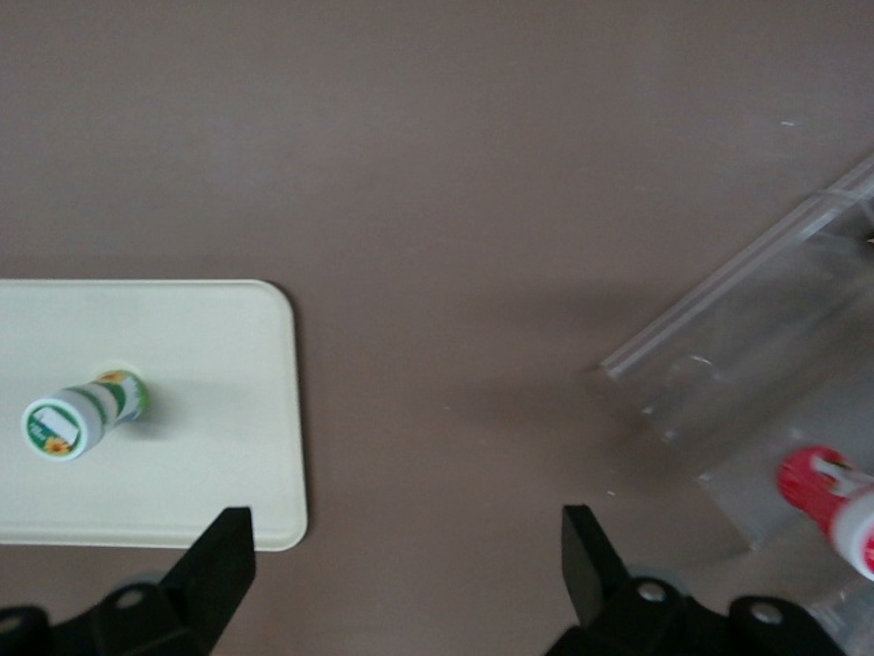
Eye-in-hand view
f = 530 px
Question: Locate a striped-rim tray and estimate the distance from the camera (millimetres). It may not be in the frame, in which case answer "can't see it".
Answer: can't see it

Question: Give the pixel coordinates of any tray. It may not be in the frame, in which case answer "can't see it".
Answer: (206, 342)

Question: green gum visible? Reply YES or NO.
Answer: YES

